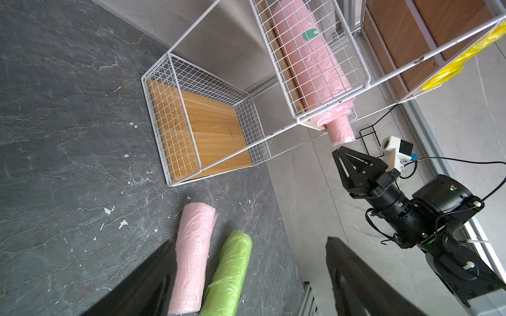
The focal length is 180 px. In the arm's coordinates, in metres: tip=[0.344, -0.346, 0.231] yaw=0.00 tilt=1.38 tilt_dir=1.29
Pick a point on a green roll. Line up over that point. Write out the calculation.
Green roll: at (225, 286)
Going straight down, the gripper lands at: (83, 290)
Offset right in the image: about 0.175 m
Offset up in the image: about 0.021 m
Image right, in the arm's axes = (cos(yaw), sin(yaw)) = (cos(0.00), sin(0.00)) = (1.000, 0.000)
Image up, in the arm's axes = (-sin(yaw), cos(yaw)) = (0.000, 1.000)
Move = offset right * image right + offset up * image up = 0.175 * (1.000, 0.000) + 0.021 * (0.000, 1.000) = (0.175, 0.021) m
Goal = tip + move = (0.344, -0.346) + (0.175, 0.021) = (0.519, -0.325) m
Length of the move = sqrt(0.175^2 + 0.021^2) = 0.176 m
Lined up already (within 0.02 m)? 0.176 >= 0.02, so no
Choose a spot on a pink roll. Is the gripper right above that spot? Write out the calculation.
Pink roll: at (199, 217)
Going straight down, the gripper lands at: (83, 290)
Offset right in the image: about 0.091 m
Offset up in the image: about 0.095 m
Image right, in the arm's axes = (cos(yaw), sin(yaw)) = (cos(0.00), sin(0.00)) = (1.000, 0.000)
Image up, in the arm's axes = (-sin(yaw), cos(yaw)) = (0.000, 1.000)
Move = offset right * image right + offset up * image up = 0.091 * (1.000, 0.000) + 0.095 * (0.000, 1.000) = (0.091, 0.095) m
Goal = tip + move = (0.344, -0.346) + (0.091, 0.095) = (0.435, -0.251) m
Length of the move = sqrt(0.091^2 + 0.095^2) = 0.132 m
Lined up (within 0.02 m)? 0.132 >= 0.02, so no
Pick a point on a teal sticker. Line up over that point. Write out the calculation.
Teal sticker: at (311, 33)
Going straight down, the gripper lands at: (83, 290)
Offset right in the image: about 0.004 m
Offset up in the image: about 0.206 m
Image right, in the arm's axes = (cos(yaw), sin(yaw)) = (cos(0.00), sin(0.00)) = (1.000, 0.000)
Image up, in the arm's axes = (-sin(yaw), cos(yaw)) = (0.000, 1.000)
Move = offset right * image right + offset up * image up = 0.004 * (1.000, 0.000) + 0.206 * (0.000, 1.000) = (0.004, 0.206) m
Goal = tip + move = (0.344, -0.346) + (0.004, 0.206) = (0.348, -0.140) m
Length of the move = sqrt(0.004^2 + 0.206^2) = 0.206 m
Lined up already (within 0.02 m)? 0.206 >= 0.02, so no
